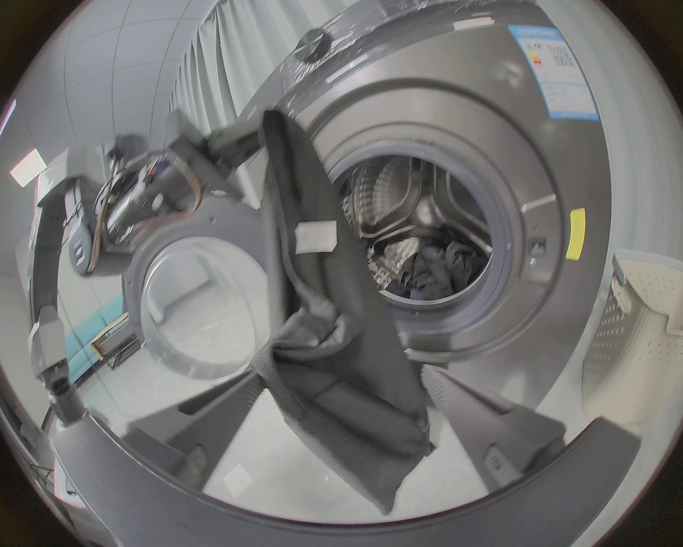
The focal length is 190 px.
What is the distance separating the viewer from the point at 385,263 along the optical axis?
63.5cm

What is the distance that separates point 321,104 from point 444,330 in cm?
39.6

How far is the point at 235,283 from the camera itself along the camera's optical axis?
34.0cm

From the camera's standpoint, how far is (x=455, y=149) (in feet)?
0.518

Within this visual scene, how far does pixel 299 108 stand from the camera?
0.725 ft

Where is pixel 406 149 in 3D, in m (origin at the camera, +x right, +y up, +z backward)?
(0.076, 0.145, -0.185)

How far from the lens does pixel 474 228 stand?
413 millimetres

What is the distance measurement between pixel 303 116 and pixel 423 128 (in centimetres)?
17.9

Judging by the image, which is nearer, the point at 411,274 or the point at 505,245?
the point at 505,245

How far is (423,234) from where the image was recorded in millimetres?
503

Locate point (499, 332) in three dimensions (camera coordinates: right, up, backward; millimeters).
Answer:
(235, -88, -215)

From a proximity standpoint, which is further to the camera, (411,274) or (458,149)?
(411,274)

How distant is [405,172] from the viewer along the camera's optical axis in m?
0.455

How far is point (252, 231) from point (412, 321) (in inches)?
13.68

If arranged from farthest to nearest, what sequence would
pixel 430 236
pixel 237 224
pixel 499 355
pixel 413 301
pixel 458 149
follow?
pixel 430 236
pixel 413 301
pixel 237 224
pixel 499 355
pixel 458 149

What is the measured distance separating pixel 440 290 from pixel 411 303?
0.218 ft

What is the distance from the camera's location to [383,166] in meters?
0.500

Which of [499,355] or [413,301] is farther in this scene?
[413,301]

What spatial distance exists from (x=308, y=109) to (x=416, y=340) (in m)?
0.433

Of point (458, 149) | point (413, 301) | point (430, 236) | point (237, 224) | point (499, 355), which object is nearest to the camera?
point (458, 149)

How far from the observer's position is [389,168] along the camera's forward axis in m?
0.488

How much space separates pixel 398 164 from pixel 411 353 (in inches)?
19.07

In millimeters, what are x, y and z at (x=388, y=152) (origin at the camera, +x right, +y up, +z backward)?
(57, 149, -199)
